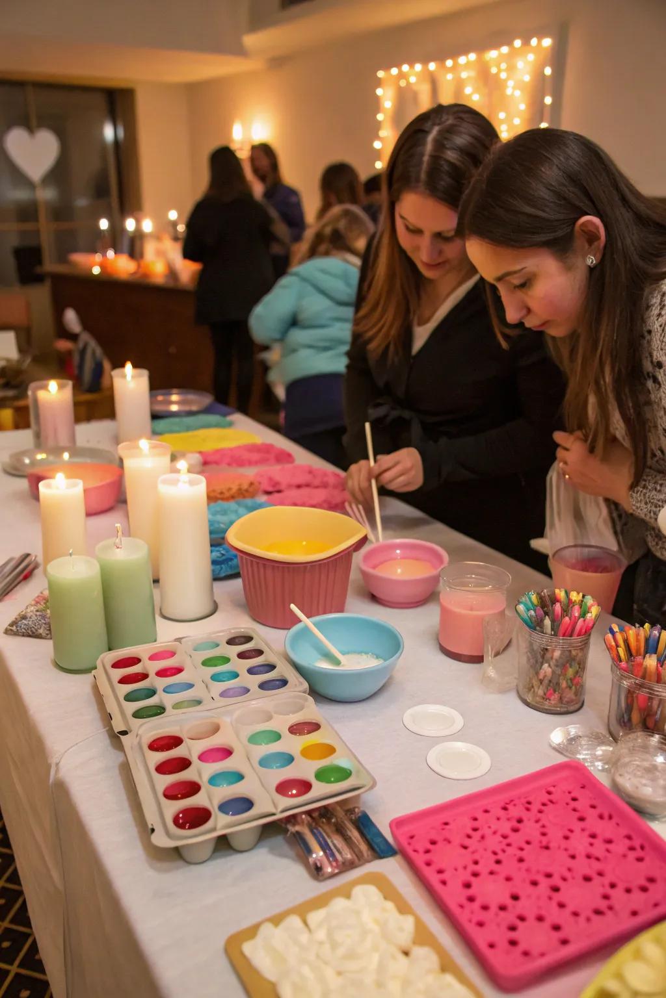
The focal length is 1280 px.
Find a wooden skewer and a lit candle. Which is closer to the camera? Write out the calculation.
Wooden skewer: pixel (373, 481), depth ≈ 169.4 cm
Lit candle: pixel (184, 548), depth ≈ 143.4 cm
Comparison: 143.4 < 169.4
Answer: lit candle
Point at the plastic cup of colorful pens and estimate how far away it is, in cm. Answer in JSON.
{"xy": [554, 649], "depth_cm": 127.0}
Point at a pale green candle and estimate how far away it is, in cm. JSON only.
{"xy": [127, 590], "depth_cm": 136.6}
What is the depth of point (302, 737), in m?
1.191
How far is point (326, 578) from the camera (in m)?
1.430
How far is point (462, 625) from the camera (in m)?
1.381
